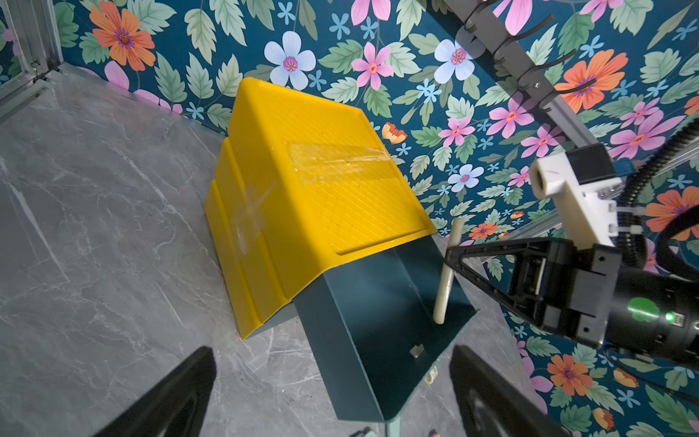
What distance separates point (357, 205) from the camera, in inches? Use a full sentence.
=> Point (357, 205) is at a depth of 9.4 in.
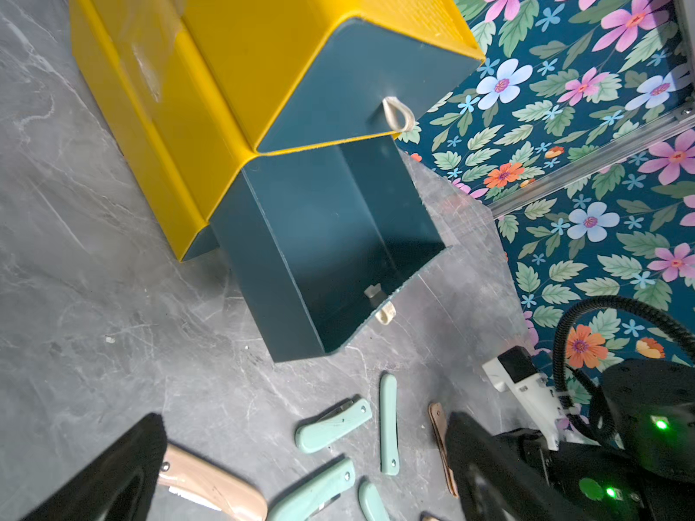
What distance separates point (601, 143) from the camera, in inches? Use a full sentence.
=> Point (601, 143) is at a depth of 29.1 in.
